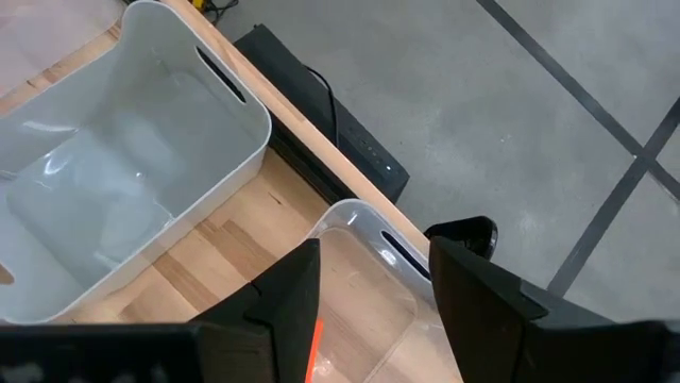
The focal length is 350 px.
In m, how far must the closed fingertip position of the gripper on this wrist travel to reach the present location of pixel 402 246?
0.162

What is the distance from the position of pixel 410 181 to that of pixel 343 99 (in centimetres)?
40.1

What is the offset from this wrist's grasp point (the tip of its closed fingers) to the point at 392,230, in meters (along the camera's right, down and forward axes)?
(0.024, 0.010, 0.150)

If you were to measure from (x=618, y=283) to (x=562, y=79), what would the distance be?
0.898 m

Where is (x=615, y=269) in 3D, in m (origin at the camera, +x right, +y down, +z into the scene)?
(1.095, 0.312, 1.384)

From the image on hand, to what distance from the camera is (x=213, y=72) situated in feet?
0.889

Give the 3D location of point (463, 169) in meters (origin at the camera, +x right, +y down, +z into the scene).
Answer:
(0.458, -0.090, 1.341)

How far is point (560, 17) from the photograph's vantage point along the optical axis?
1613mm

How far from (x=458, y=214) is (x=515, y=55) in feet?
2.577

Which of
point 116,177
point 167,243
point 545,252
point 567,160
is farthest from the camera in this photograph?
point 567,160

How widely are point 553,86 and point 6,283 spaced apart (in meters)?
1.798

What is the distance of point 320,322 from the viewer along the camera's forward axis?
0.298 meters

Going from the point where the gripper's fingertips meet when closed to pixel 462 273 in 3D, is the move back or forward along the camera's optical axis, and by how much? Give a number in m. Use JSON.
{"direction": "back", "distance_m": 0.028}

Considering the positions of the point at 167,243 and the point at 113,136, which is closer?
the point at 167,243

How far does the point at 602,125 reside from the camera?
152.1 centimetres

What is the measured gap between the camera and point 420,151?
132.2 cm

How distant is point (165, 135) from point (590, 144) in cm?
171.0

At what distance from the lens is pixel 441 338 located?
1.050 feet

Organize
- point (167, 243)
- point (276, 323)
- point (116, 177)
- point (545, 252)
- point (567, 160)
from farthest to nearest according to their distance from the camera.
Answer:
point (567, 160) > point (545, 252) > point (116, 177) > point (167, 243) > point (276, 323)

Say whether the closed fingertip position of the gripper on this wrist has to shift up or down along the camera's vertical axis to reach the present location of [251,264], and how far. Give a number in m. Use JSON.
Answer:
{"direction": "down", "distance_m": 0.044}

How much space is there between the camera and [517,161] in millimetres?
1394

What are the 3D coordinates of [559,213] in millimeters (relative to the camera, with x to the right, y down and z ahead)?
(863, 83, 1384)

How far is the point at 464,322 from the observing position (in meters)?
0.081

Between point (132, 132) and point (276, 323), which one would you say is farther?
point (132, 132)

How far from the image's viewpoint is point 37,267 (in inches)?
10.60

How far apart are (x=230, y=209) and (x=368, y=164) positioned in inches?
17.47
